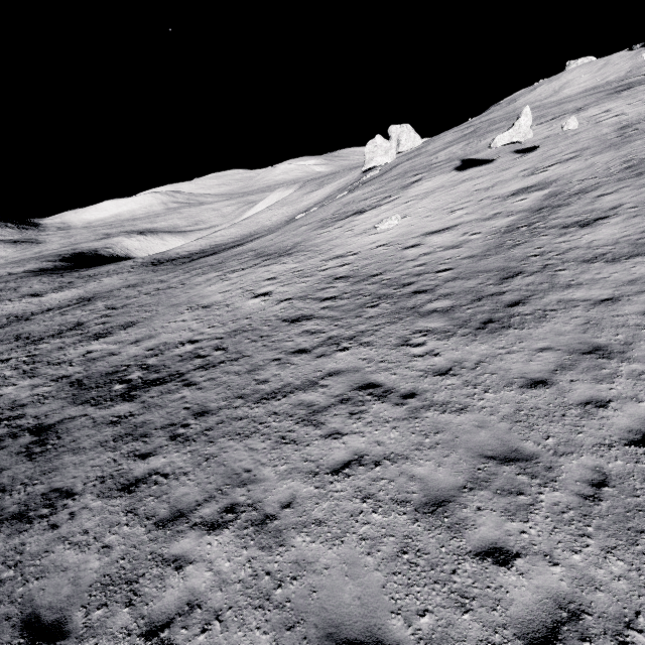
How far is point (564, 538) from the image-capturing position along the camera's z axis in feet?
16.5

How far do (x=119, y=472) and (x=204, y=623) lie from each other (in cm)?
557

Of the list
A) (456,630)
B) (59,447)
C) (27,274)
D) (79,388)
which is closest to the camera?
(456,630)

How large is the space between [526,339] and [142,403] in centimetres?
1358

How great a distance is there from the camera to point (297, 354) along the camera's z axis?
41.5 ft

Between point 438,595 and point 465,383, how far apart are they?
497 centimetres

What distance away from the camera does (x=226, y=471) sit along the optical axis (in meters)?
8.24

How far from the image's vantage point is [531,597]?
454 centimetres

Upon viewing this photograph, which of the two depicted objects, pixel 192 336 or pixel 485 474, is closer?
pixel 485 474

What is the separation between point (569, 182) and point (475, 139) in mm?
27978

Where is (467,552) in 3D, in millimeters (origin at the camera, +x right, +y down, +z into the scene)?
(2344, 3732, 5227)

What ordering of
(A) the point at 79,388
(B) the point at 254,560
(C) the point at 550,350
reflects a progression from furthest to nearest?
(A) the point at 79,388 → (C) the point at 550,350 → (B) the point at 254,560

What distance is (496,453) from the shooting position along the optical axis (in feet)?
21.8

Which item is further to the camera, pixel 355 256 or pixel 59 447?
pixel 355 256

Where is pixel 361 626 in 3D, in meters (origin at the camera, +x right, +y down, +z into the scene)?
(0.57, 4.49, 4.77)

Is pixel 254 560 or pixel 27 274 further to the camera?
pixel 27 274

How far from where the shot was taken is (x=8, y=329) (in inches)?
1393

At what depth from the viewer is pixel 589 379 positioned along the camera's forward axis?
24.7 feet

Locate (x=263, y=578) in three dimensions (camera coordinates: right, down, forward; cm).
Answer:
(-104, 454, 571)

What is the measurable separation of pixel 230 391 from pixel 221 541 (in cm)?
560

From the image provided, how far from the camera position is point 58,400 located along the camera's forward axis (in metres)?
14.8

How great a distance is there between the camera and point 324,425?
8.75m

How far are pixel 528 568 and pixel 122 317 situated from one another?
29.0 m
